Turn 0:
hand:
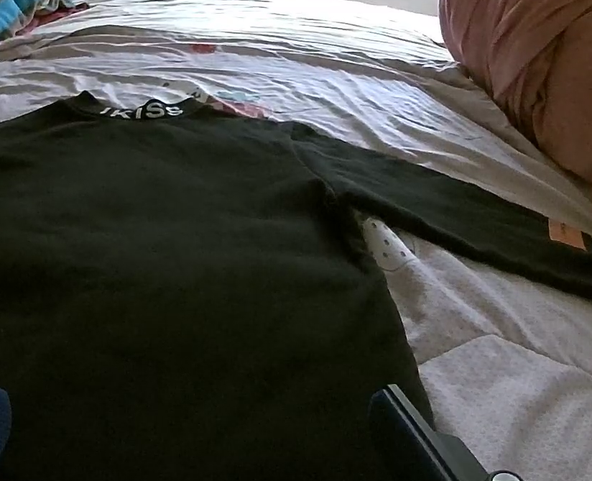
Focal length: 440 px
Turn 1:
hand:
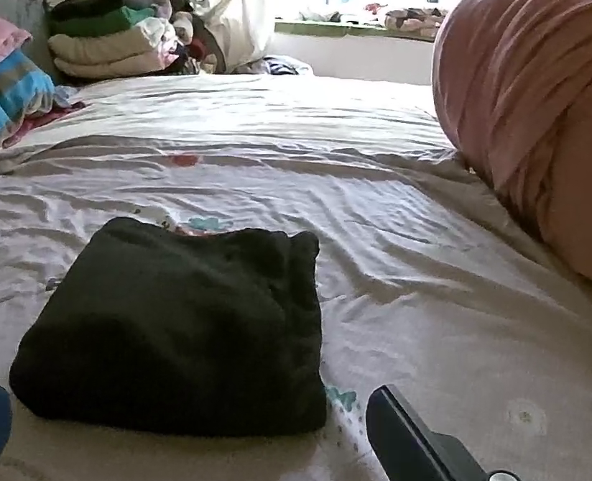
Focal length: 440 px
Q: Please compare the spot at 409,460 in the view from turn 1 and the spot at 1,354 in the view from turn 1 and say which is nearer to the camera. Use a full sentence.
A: The nearer to the camera, of the spot at 409,460 in the view from turn 1 and the spot at 1,354 in the view from turn 1, is the spot at 409,460 in the view from turn 1.
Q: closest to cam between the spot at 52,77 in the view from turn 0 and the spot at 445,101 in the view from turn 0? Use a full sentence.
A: Checking the spot at 52,77 in the view from turn 0 against the spot at 445,101 in the view from turn 0, the one with less depth is the spot at 52,77 in the view from turn 0.
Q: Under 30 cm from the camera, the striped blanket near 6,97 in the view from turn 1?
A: No
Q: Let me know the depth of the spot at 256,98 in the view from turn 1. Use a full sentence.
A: In camera coordinates, the spot at 256,98 in the view from turn 1 has a depth of 126.6 cm.
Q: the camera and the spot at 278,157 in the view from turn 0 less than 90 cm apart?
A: Yes
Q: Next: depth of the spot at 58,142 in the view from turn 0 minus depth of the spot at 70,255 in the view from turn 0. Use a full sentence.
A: Behind the spot at 70,255 in the view from turn 0, at a greater camera distance, sits the spot at 58,142 in the view from turn 0, by 13.4 cm.
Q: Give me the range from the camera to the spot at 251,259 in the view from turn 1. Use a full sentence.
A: Relative to the camera, the spot at 251,259 in the view from turn 1 sits at a depth of 36.8 cm.
